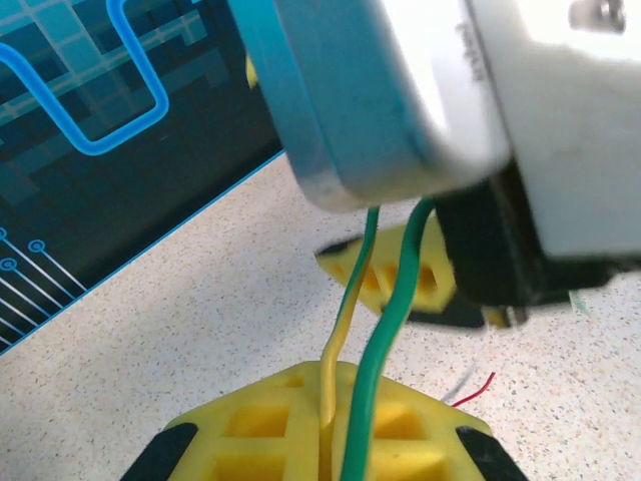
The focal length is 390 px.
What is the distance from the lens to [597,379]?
328mm

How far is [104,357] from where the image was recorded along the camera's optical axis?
454mm

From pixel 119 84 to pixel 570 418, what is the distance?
1.908 ft

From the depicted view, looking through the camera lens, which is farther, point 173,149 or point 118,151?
point 173,149

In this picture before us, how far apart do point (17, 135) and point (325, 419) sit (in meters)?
0.513

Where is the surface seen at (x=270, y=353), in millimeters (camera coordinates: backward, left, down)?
(-412, 52, 120)

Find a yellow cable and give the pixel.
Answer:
[336,351]

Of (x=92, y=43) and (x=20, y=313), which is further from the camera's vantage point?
(x=20, y=313)

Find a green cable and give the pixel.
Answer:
(386, 331)

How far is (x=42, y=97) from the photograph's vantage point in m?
0.427

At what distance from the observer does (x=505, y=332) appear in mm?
372

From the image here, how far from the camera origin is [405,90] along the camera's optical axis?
39 mm

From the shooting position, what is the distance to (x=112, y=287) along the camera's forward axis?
53.0 centimetres

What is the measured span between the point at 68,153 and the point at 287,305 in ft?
1.056

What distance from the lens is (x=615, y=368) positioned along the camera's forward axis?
0.330m

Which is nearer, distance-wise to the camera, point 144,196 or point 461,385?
point 461,385

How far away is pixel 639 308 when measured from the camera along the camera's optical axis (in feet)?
1.180

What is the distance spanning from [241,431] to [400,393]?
0.100 ft

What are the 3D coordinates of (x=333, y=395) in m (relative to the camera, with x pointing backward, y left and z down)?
(-0.072, -0.002, 0.029)
